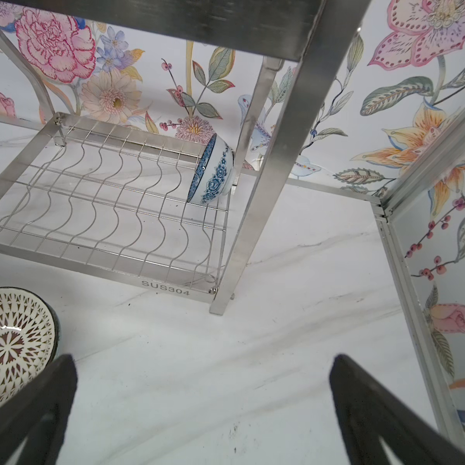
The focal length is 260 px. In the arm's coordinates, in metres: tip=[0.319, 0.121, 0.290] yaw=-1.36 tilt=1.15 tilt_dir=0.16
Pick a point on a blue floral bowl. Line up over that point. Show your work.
Blue floral bowl: pixel (209, 185)
Going straight down, the gripper lands at: (174, 421)
Offset right in the picture: about 0.036 m
Offset up in the picture: about 0.268 m
Picture right, in the arm's axes = (cos(yaw), sin(yaw)) = (cos(-1.36), sin(-1.36)) = (0.209, -0.978)
Picture up, in the arm's axes = (-sin(yaw), cos(yaw)) = (0.978, 0.209)
Move = offset right * picture right + offset up * picture up = 0.036 * (0.209, -0.978) + 0.268 * (0.978, 0.209) = (0.270, 0.021) m
Target = tip + move = (0.319, 0.121) + (0.270, 0.021) = (0.589, 0.142) m
Length of the move = sqrt(0.270^2 + 0.021^2) = 0.271 m
Lined up to begin with (within 0.02 m)? 0.271 >= 0.02, so no
